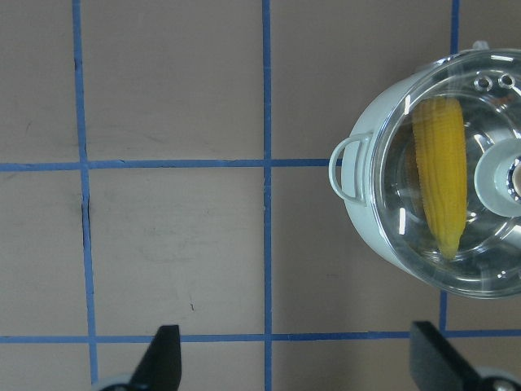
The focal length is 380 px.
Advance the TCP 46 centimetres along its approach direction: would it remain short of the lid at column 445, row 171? No.
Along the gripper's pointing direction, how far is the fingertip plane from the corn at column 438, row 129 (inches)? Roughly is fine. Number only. 10
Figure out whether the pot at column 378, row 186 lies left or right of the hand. right
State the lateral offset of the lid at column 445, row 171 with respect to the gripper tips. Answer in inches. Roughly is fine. 7 right
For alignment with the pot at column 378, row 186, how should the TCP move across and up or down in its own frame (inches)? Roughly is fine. 4 right / 2 up
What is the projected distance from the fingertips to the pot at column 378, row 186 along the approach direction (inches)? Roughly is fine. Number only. 8
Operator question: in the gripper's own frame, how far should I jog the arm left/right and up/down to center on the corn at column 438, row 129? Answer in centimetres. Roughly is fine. 17 right / 10 up
